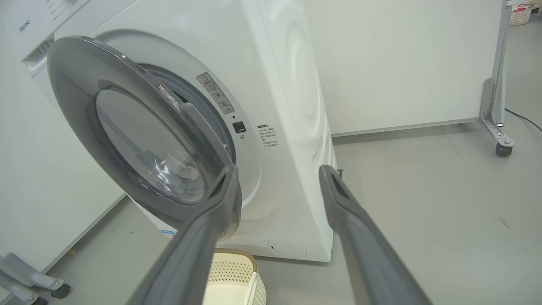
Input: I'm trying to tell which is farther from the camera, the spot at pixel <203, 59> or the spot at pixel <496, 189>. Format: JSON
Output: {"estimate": "spot at pixel <496, 189>"}
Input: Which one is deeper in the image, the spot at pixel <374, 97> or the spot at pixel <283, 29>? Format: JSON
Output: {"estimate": "spot at pixel <374, 97>"}
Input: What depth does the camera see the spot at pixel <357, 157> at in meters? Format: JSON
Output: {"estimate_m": 0.915}
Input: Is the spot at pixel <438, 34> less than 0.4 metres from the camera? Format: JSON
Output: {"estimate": false}
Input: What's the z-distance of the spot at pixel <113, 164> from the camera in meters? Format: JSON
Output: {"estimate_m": 0.486}
